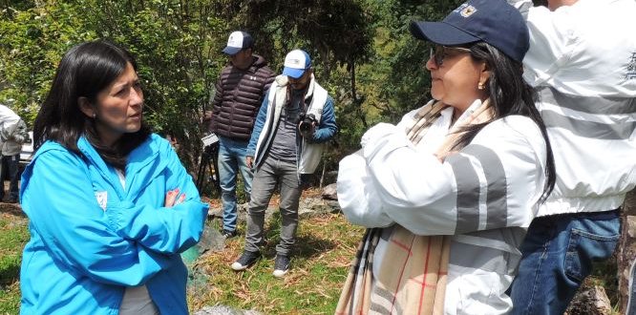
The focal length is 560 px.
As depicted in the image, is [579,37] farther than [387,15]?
No

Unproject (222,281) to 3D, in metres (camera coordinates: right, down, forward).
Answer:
(-0.87, 1.13, 5.07)

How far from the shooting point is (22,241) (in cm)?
668

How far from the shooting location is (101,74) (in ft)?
7.11

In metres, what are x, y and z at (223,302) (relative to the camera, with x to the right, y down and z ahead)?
(-0.80, 1.23, 4.71)

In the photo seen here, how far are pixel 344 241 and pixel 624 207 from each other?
2.77 m

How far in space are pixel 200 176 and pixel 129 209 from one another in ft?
19.4

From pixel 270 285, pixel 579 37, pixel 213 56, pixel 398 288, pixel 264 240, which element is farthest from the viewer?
pixel 213 56

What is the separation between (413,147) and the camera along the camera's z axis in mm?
1605

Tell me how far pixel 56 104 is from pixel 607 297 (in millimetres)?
3991

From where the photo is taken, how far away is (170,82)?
7.95 meters

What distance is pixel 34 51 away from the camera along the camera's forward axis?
7637 millimetres

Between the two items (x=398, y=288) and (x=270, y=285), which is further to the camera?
(x=270, y=285)

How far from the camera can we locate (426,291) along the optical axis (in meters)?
1.59

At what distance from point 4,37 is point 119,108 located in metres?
6.78

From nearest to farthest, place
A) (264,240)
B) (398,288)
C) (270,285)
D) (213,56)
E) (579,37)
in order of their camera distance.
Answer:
(398,288) < (579,37) < (270,285) < (264,240) < (213,56)

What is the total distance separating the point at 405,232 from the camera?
1676 millimetres

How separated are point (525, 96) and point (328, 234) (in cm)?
483

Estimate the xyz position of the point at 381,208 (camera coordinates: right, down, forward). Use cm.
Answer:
(19, 15, 162)

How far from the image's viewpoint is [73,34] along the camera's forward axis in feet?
23.3

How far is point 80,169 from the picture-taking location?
81.4 inches

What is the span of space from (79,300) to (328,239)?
4290 mm
